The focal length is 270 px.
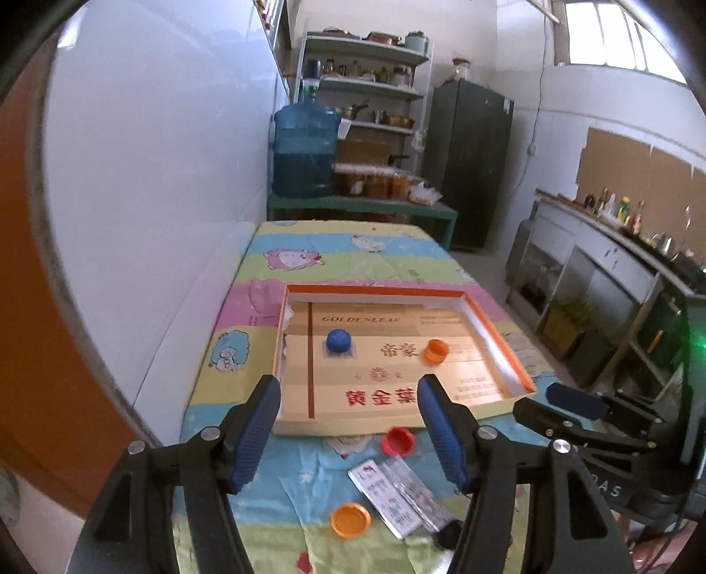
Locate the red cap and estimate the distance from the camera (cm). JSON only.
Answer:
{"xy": [397, 441], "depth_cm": 23.2}

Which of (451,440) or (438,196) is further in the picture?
(438,196)

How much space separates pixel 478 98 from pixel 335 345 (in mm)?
2206

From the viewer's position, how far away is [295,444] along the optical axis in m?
0.223

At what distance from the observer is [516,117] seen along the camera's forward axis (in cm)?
158.4

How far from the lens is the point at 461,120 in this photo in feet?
5.058

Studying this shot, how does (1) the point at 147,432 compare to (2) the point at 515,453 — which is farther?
(1) the point at 147,432

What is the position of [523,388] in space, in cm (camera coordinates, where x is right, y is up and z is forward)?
(21.8, -10.0, 27.8)

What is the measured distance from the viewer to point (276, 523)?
0.525ft

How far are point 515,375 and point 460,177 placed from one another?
200.3 centimetres

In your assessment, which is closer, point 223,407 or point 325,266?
point 223,407

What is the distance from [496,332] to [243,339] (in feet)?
1.151

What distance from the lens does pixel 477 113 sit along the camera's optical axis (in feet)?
4.913

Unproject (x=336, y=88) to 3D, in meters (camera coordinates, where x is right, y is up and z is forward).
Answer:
(-0.107, 1.770, 1.645)

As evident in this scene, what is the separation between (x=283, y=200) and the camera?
96.3 centimetres

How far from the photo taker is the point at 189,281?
27.3cm

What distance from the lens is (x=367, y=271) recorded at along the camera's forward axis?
52.3cm

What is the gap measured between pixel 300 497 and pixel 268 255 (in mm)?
473
